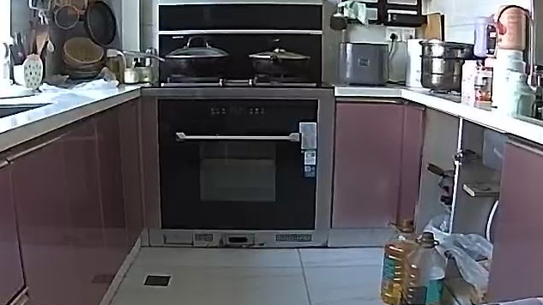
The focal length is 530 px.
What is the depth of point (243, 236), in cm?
258.9
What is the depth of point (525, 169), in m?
1.276
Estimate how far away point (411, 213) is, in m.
2.446
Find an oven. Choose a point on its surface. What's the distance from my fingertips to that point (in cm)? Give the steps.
Where the fingertips would meet: at (250, 300), depth ≈ 13.1 cm
Oven: at (238, 171), depth ≈ 252.3 cm
Forward = object depth - fingertip depth = 252.3 - 13.1 = 239.2 cm
Right of the fingertips ≈ -5.9 cm
Down from the fingertips ≈ 0.6 cm
Distance = sqrt(forward^2 + right^2 + down^2) = sqrt(239.2^2 + (-5.9)^2 + 0.6^2) = 239.3 cm
